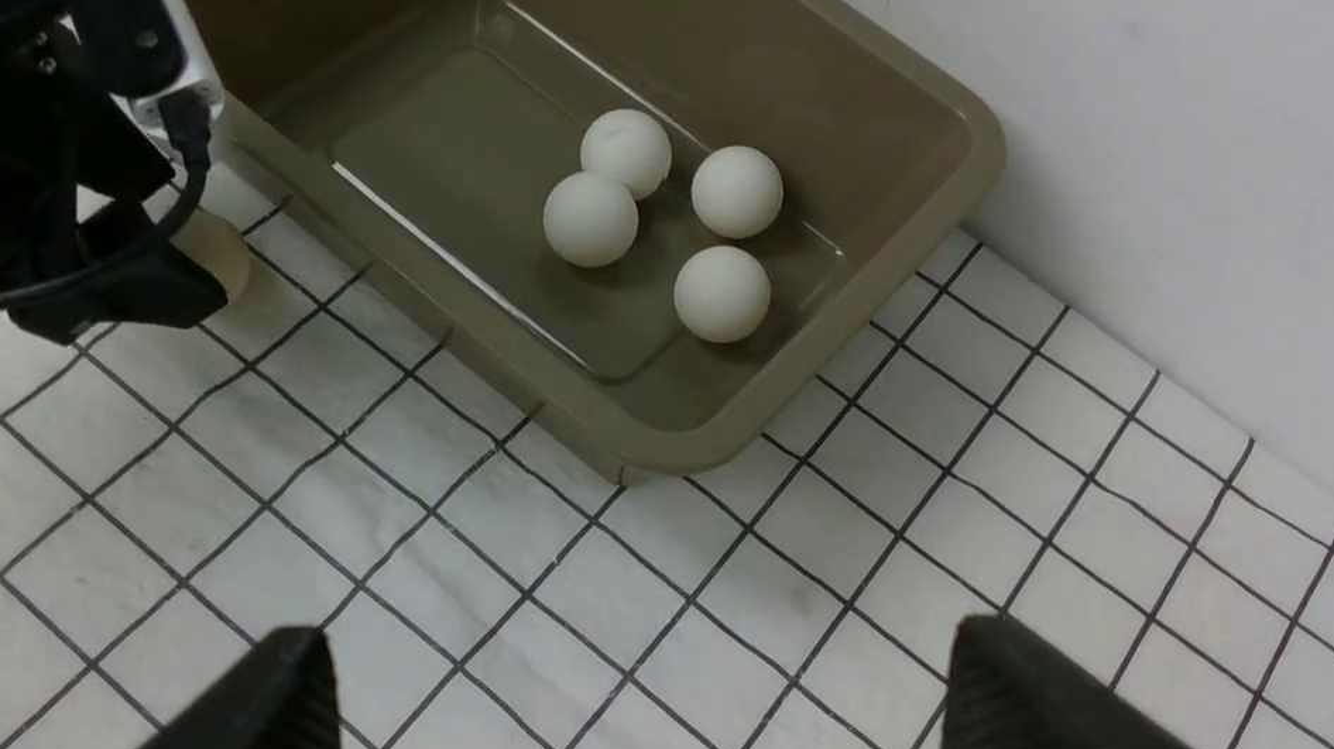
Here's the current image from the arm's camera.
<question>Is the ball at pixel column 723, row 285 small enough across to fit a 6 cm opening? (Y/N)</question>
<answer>Y</answer>
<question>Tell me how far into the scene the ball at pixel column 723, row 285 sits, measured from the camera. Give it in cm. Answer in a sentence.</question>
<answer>Relative to the camera, the ball at pixel column 723, row 285 sits at a depth of 53.0 cm.</answer>
